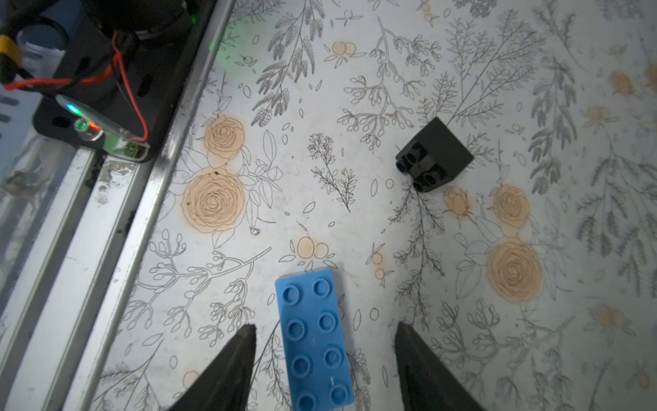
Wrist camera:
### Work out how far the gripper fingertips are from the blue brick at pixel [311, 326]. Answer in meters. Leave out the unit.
0.030

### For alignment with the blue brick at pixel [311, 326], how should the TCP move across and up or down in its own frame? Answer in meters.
left 0.008, down 0.021

